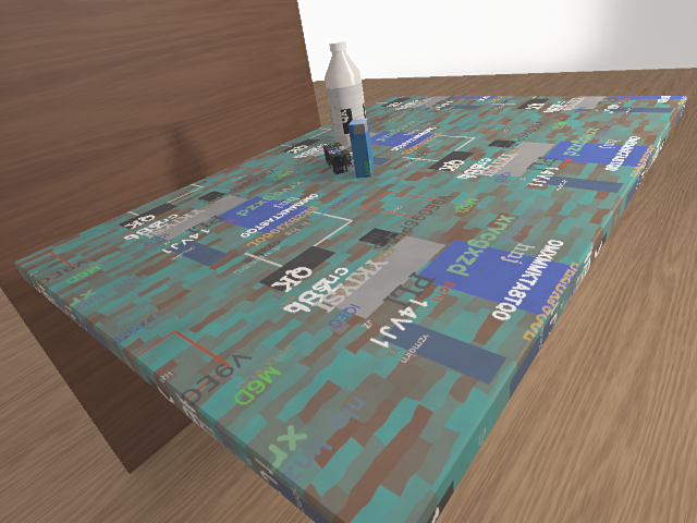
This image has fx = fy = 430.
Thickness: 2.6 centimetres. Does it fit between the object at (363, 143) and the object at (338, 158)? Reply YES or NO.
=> NO
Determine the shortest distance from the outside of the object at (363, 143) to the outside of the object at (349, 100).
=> approx. 15.4 centimetres
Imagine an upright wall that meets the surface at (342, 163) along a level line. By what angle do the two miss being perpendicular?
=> approx. 90°
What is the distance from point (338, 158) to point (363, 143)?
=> approx. 6.1 centimetres
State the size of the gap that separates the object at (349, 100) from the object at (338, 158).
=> approx. 7.6 centimetres
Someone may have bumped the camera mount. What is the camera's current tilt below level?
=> approx. 31°
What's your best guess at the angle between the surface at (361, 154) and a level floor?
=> approx. 90°
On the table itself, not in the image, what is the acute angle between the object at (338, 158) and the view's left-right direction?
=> approx. 76°
